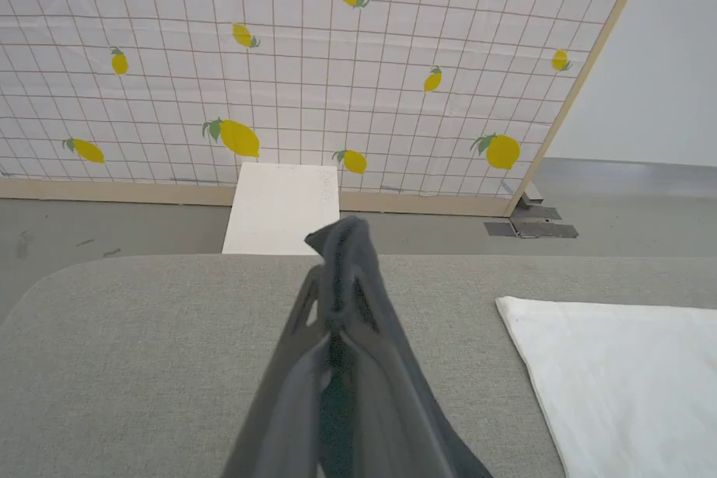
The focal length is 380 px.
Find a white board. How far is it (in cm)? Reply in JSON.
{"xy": [283, 209], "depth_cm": 79.0}
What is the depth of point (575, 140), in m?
1.031
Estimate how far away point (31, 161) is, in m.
0.879
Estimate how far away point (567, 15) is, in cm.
65.3
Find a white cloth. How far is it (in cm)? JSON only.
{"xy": [677, 388], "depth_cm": 32.9}
